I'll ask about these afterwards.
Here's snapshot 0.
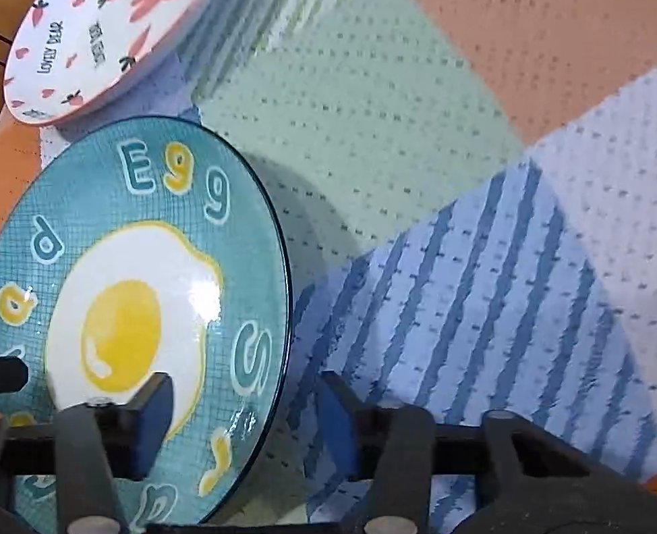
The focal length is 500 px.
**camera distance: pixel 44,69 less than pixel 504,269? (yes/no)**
No

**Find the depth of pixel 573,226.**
It's roughly 16.0 centimeters from the lens.

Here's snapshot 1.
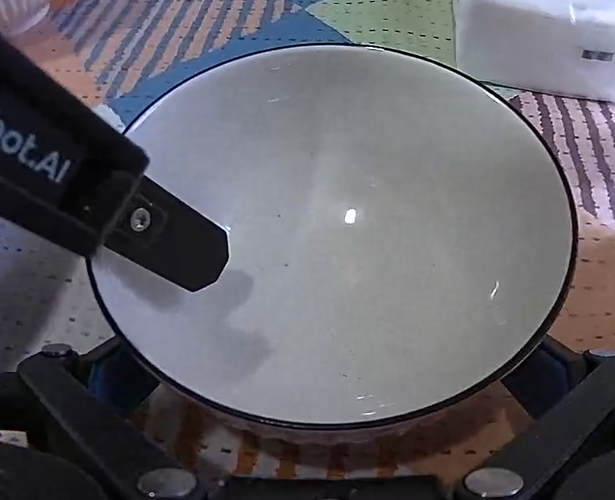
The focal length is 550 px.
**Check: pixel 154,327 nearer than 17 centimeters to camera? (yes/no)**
Yes

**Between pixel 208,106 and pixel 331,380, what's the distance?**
The distance is about 8.1 centimeters.

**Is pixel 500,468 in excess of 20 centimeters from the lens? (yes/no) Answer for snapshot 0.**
No

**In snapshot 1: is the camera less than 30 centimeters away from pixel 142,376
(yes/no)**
Yes

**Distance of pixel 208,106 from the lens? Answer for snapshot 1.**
Its depth is about 15.0 centimeters.

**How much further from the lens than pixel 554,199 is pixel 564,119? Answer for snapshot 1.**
Just about 10.4 centimeters.

